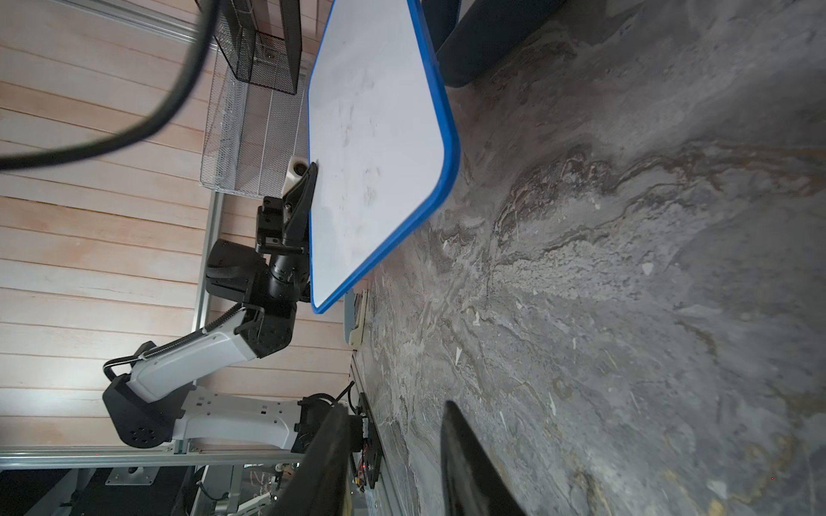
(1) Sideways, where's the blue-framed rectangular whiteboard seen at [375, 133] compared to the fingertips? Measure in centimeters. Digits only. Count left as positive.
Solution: 1.4
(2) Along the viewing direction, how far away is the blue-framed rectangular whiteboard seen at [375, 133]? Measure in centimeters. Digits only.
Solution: 17.4
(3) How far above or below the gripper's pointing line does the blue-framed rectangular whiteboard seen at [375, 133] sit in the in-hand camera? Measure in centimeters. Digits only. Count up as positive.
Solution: 7.1
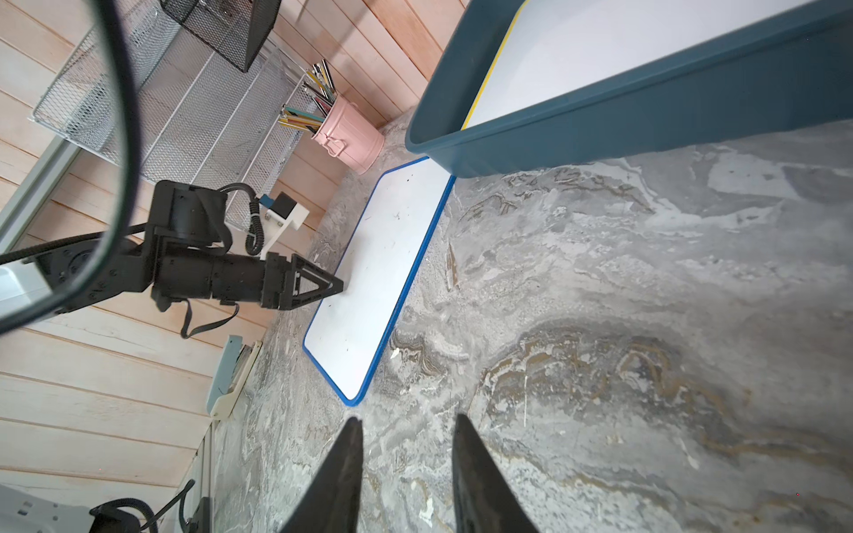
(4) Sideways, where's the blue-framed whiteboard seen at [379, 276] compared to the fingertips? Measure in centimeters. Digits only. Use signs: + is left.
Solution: 4.2
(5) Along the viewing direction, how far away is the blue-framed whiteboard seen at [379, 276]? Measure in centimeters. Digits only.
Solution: 38.5
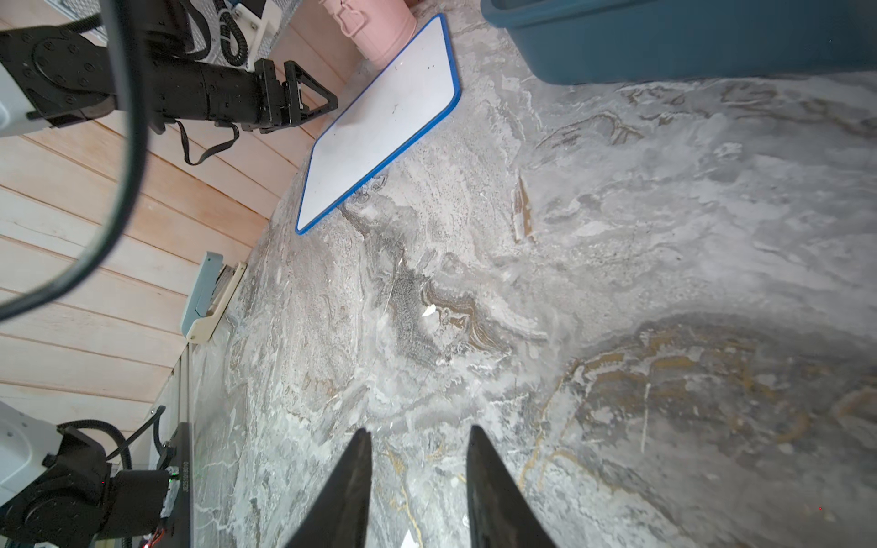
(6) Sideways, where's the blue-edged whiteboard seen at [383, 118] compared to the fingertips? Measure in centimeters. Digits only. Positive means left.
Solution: 5.4
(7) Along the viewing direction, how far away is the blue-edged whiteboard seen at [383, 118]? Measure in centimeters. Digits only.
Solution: 41.1
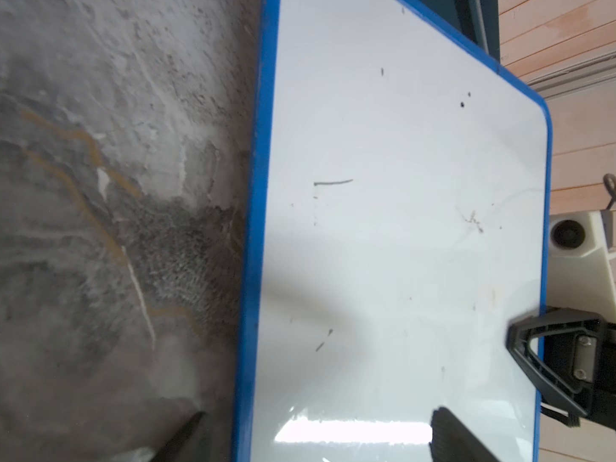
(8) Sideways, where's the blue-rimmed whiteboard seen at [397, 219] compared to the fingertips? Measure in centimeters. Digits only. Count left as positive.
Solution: -3.7
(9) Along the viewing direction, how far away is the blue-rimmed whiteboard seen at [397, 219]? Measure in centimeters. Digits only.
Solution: 14.0
